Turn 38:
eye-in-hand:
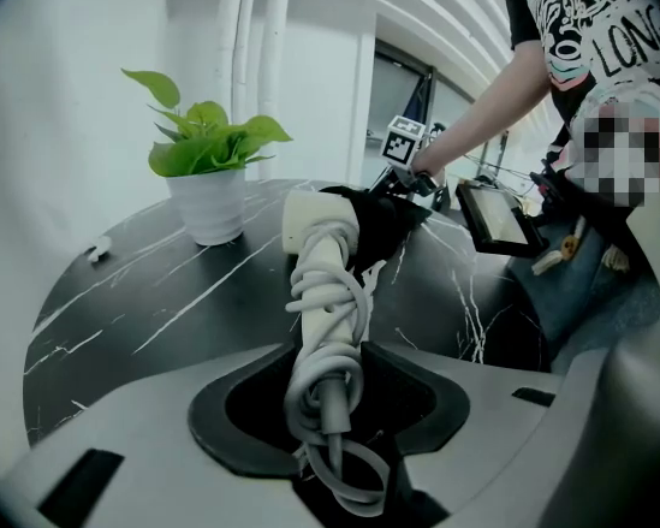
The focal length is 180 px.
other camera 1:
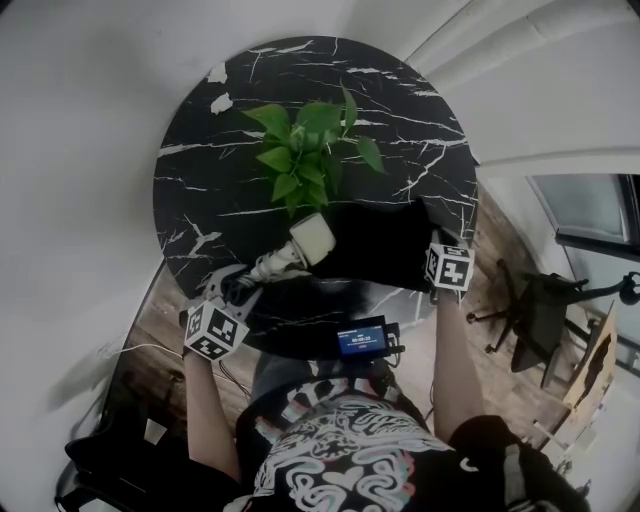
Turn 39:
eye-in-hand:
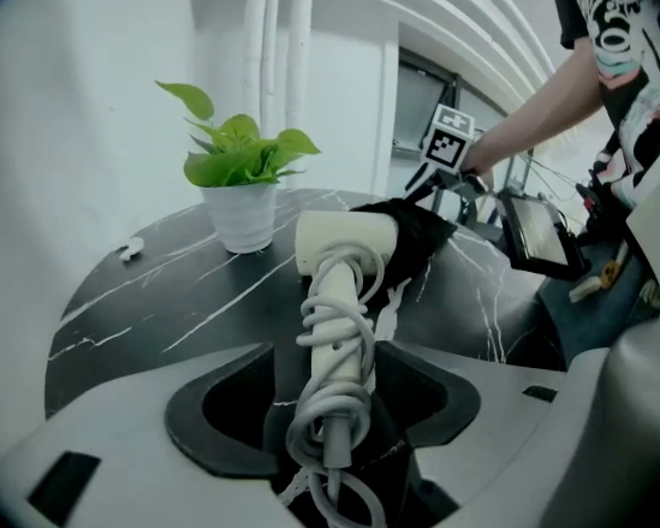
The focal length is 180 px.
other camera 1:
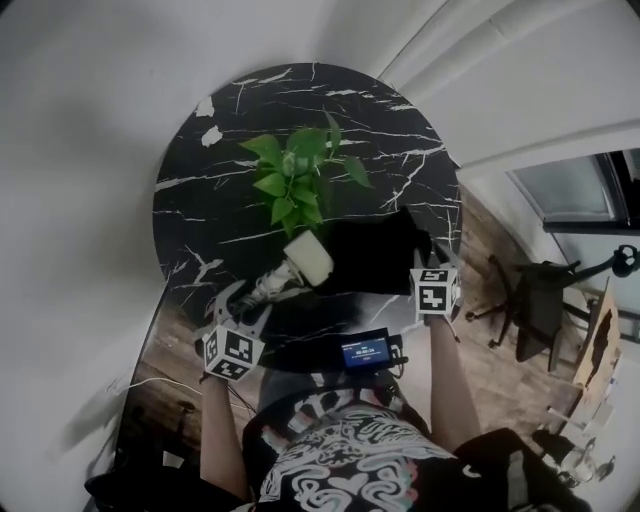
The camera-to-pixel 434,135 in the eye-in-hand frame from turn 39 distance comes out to 22 cm.
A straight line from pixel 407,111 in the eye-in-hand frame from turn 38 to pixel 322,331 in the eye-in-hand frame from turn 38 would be 209 cm long.
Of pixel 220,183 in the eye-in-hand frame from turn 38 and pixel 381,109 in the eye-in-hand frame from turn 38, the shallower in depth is pixel 220,183 in the eye-in-hand frame from turn 38.
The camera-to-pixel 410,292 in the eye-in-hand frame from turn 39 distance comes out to 20 cm.
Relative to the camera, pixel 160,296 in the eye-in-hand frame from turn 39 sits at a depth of 16 cm.
